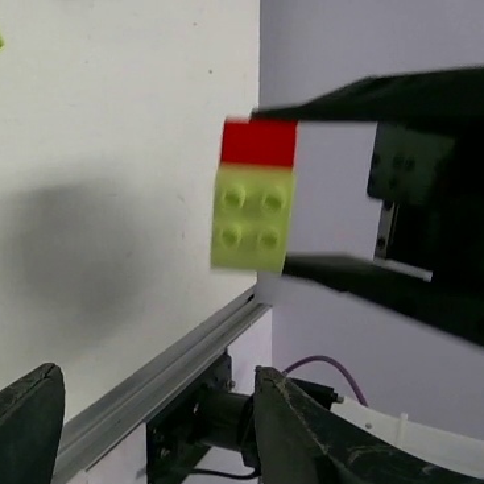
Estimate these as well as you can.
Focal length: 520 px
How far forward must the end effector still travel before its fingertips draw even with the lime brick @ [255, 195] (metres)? 0.087 metres
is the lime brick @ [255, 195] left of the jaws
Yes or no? No
